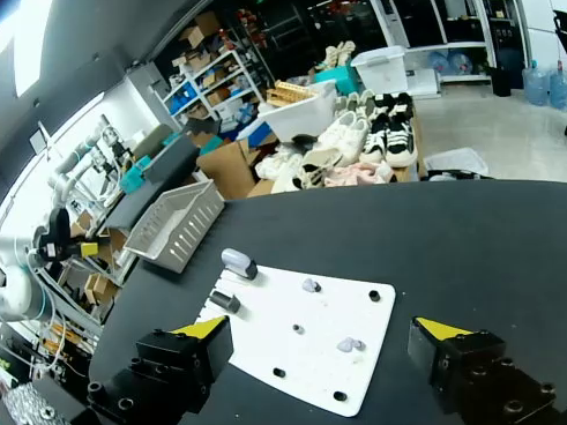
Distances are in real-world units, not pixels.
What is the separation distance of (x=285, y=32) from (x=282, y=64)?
55.1 cm

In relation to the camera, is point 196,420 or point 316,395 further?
point 196,420

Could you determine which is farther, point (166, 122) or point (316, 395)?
point (166, 122)

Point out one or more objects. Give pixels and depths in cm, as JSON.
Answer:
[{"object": "board", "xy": [316, 363], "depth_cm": 23.1}, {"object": "case", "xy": [237, 263], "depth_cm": 35.3}]

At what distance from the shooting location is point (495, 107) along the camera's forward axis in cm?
151.4

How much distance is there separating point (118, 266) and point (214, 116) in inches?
111.16

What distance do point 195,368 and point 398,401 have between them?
0.214 m

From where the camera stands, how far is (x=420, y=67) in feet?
7.287

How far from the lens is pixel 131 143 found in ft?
12.047

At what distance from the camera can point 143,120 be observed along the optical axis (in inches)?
159.05

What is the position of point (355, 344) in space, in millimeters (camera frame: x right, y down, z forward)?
(71, 139, 220)

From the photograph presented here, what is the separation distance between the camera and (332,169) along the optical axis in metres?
0.854

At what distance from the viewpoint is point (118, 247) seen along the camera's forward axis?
262.1 centimetres

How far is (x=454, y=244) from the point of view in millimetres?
250

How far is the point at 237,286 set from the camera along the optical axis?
38.4 centimetres

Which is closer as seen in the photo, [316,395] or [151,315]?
[316,395]

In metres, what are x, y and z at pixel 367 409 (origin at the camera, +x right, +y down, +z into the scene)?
(0.076, 0.196, 0.172)

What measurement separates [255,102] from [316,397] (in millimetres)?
3874
